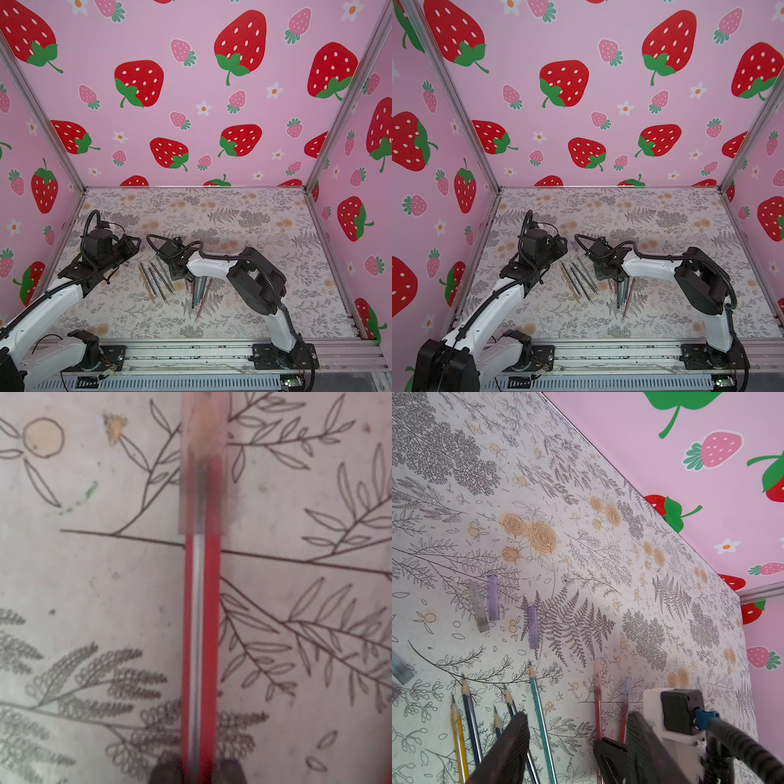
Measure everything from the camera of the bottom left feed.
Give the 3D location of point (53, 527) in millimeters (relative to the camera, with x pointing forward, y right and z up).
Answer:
(97, -30, 12)

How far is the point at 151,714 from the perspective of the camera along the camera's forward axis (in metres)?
0.102

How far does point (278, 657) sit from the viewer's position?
101 millimetres

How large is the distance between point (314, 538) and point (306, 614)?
0.60 inches

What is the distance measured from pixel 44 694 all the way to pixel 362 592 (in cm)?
7.1

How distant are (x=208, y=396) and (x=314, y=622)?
49 millimetres

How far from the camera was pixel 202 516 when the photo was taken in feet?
0.307

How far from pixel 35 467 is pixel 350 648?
76 mm

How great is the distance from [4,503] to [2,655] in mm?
30

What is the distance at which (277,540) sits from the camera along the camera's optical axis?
98mm

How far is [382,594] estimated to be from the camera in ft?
0.326

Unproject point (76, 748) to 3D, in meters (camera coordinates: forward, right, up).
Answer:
(0.103, -0.026, -0.031)

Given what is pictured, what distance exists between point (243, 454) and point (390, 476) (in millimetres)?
32

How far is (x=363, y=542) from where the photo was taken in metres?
0.098

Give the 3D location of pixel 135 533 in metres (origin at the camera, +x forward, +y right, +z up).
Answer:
(0.097, -0.013, 0.011)

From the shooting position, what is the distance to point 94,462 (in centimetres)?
9.6

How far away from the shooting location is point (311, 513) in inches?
3.82

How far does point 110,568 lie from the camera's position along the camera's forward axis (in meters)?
0.098
